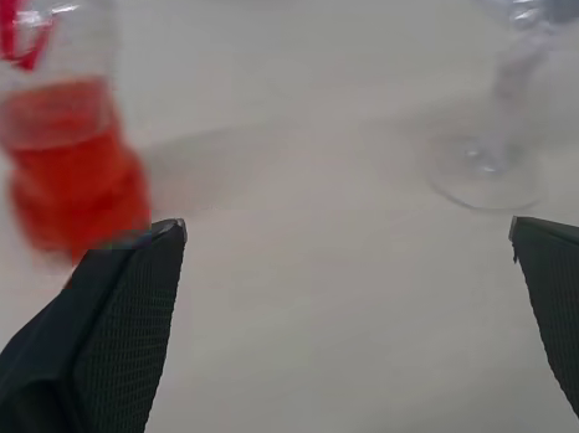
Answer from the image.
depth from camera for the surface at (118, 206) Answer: From the viewpoint of this photo, the surface at (118, 206) is 8.8 in away.
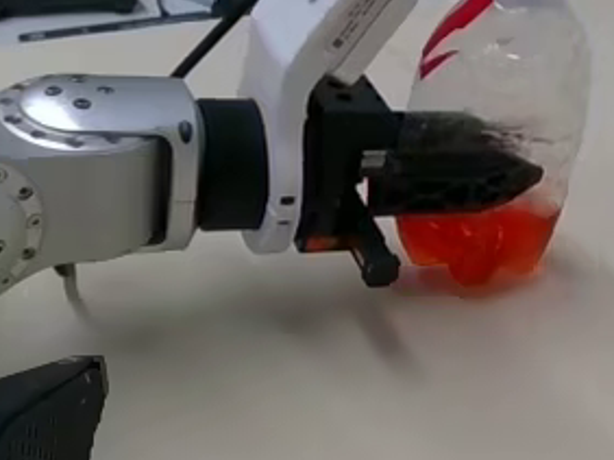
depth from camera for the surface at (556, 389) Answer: From the viewpoint of this photo, the surface at (556, 389) is 12.1 in away.
